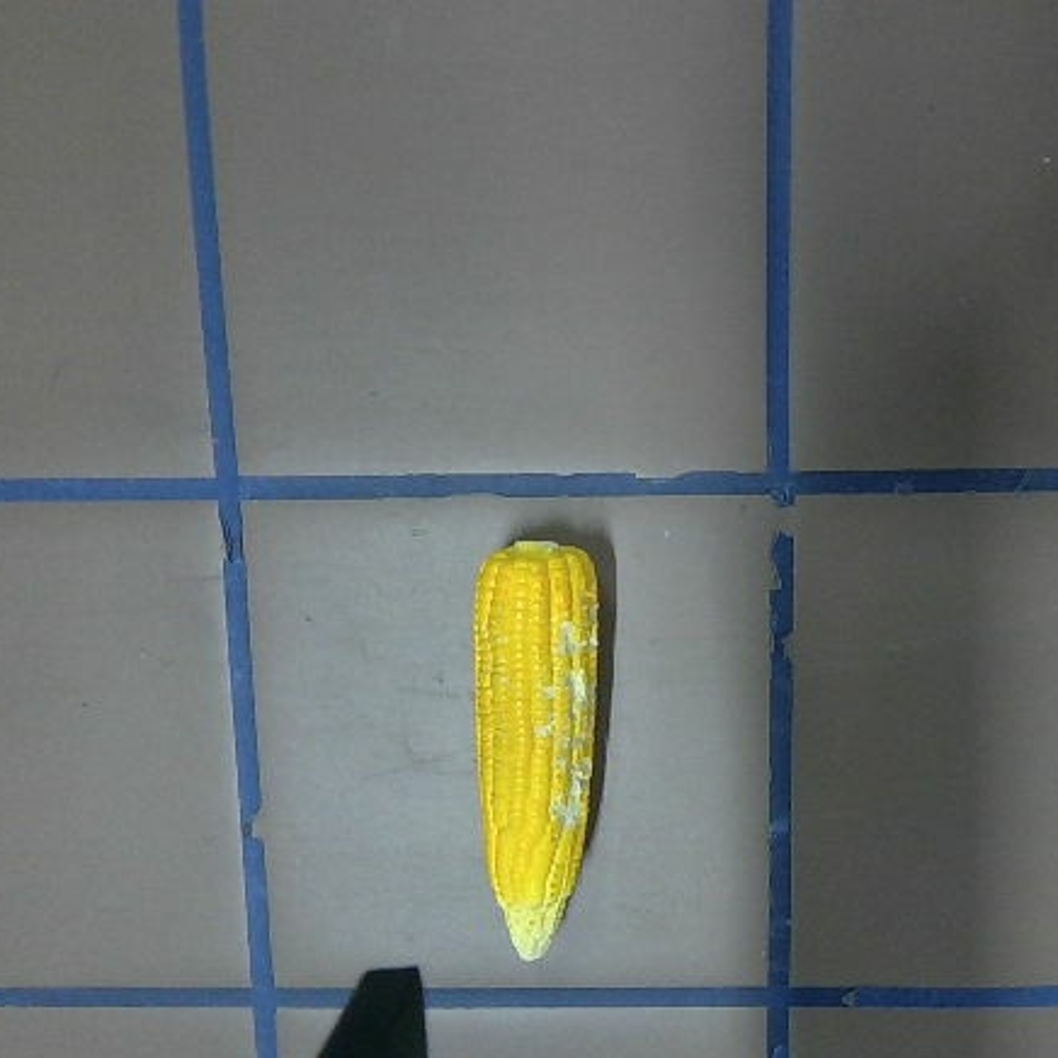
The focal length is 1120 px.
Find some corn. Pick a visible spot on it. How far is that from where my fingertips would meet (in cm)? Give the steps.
Where the fingertips would meet: pixel (758, 989), depth ≈ 16.0 cm
Corn: pixel (537, 595), depth ≈ 44.8 cm
Forward = object depth - fingertip depth = 44.8 - 16.0 = 28.8 cm
Right of the fingertips ≈ -6.7 cm
Down from the fingertips ≈ -5.2 cm
Total distance = √(forward² + right² + down²) = √(28.8² + (-6.7)² + (-5.2)²) = 30.0 cm
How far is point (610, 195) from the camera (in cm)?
46.4
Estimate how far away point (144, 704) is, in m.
0.504
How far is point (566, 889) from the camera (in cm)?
48.1
